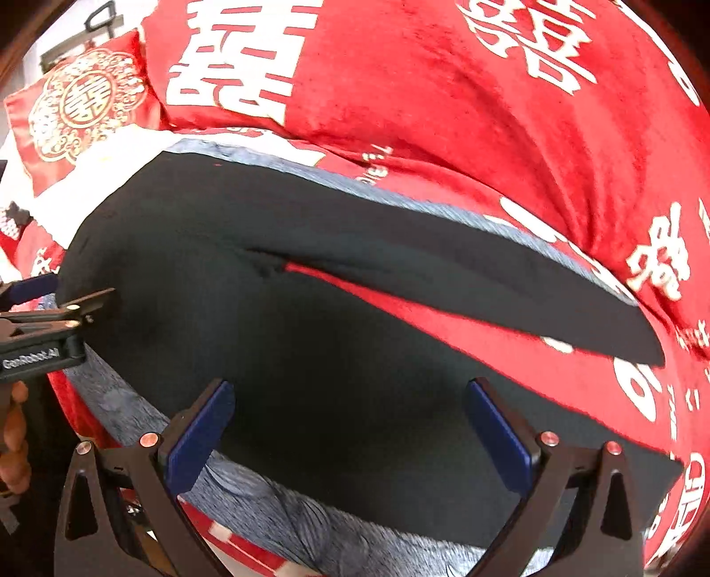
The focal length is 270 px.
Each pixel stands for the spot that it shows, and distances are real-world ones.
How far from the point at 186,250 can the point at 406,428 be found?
0.23 meters

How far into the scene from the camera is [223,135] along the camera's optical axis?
368 mm

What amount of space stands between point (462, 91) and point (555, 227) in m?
0.23

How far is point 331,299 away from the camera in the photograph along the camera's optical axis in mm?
196

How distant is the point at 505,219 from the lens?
319 millimetres

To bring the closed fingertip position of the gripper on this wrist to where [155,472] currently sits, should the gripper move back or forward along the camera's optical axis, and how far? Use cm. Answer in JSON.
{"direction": "back", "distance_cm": 7.9}

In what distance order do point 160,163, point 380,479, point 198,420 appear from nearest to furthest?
point 198,420, point 380,479, point 160,163

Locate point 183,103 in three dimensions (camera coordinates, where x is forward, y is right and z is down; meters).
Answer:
(0.360, -0.328, -0.393)

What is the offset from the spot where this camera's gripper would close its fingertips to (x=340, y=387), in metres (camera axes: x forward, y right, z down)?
(0.030, -0.006, 0.016)

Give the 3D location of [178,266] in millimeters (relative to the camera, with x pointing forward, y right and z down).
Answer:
(202, -147, -30)

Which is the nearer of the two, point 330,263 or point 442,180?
point 330,263

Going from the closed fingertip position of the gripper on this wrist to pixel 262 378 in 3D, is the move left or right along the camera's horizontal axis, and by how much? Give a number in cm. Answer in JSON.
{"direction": "left", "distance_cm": 5.4}

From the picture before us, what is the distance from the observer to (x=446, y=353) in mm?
178

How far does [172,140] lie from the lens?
34.3 cm

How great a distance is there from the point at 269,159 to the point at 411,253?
233 mm

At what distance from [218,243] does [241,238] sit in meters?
0.02

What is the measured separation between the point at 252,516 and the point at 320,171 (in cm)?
34.7

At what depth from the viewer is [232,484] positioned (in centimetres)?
12.0

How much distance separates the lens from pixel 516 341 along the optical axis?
0.19 m

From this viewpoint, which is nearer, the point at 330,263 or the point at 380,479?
the point at 380,479

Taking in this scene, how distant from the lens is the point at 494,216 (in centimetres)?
31.8

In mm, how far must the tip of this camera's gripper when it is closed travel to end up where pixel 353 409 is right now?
36

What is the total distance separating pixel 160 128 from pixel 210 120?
15.6 centimetres

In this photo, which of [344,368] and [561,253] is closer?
[344,368]

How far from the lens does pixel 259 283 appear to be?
0.645 ft

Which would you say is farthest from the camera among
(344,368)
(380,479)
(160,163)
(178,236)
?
(160,163)

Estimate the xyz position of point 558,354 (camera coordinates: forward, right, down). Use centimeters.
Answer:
(18.7, 18.9, 4.8)
